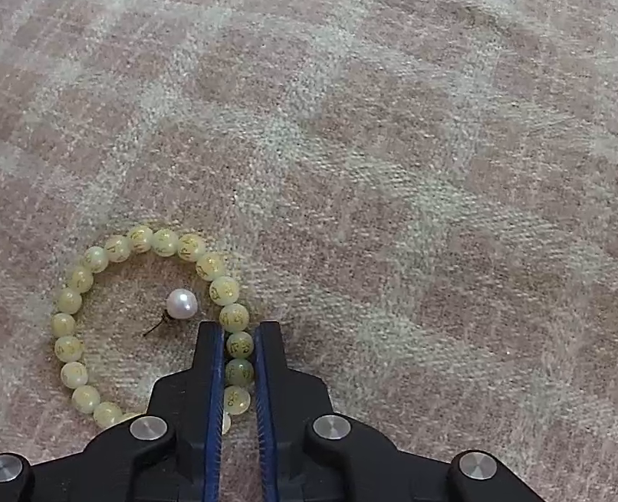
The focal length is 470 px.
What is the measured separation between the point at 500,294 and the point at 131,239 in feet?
0.34

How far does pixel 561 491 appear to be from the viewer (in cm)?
10.3

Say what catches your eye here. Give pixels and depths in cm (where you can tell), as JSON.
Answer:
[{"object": "single white pearl earring", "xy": [182, 304], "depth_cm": 12.1}, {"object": "yellow bead bracelet", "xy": [126, 312]}]

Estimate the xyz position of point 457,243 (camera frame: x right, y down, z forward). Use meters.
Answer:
(0.041, -0.002, 0.124)

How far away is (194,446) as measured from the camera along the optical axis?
0.07m

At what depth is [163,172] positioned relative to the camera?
5.34 inches

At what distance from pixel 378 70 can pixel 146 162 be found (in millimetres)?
79

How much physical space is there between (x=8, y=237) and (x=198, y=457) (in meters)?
0.11

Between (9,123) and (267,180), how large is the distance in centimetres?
10.4

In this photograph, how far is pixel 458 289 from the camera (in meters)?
0.12

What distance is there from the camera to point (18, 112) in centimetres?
14.8

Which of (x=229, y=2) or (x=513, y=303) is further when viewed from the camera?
(x=229, y=2)

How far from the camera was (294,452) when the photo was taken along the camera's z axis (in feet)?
0.25

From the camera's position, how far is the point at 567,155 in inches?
5.10

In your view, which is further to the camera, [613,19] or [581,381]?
[613,19]

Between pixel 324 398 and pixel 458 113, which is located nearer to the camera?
pixel 324 398

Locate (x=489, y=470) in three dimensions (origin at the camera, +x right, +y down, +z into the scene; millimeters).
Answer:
(31, 37, 69)

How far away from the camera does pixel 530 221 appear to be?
0.409 feet
